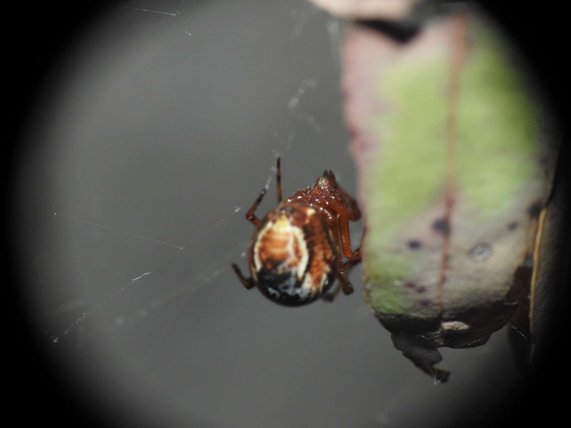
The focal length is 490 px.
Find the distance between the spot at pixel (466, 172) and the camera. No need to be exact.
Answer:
~2 cm
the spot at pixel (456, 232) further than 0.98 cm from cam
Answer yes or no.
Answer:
yes
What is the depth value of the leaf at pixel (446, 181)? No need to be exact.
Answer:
~2 cm
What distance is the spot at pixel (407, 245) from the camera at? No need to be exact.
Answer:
~2 cm
